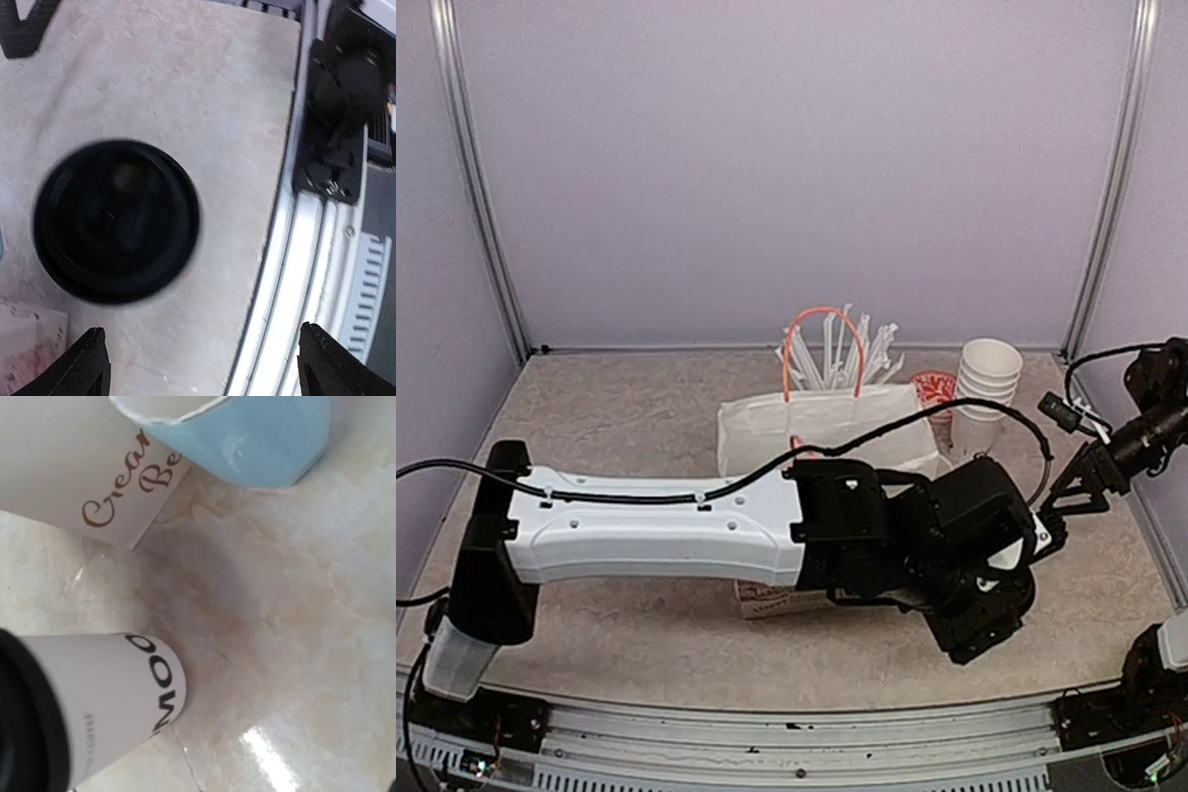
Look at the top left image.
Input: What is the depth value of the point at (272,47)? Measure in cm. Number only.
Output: 30.6
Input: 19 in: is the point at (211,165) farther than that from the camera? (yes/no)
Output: No
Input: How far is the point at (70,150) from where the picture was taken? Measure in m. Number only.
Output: 0.273
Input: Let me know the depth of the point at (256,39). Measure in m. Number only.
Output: 0.309
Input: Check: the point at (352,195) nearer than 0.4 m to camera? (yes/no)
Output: Yes
